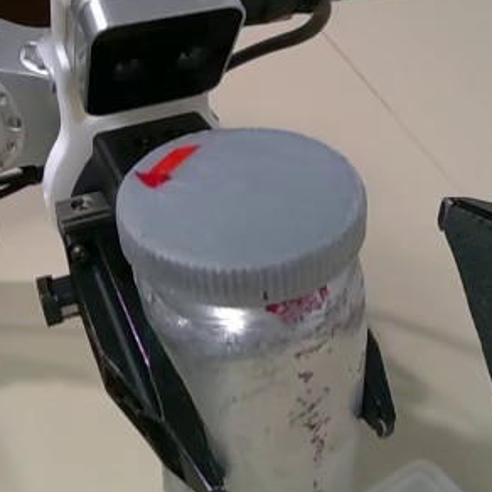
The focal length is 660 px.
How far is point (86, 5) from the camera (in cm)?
16.2
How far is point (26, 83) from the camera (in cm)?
26.0
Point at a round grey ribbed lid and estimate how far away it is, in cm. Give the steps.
Pixel: (251, 216)
Opposite edges: (117, 215), (364, 215)
Size in pixels = 364 − 117 = 247 px
Actual size ≈ 4.6 cm
Distance = focal length × actual size / size in pixels = 660 × 4.6 / 247 = 12.3 cm
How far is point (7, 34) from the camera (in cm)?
27.1
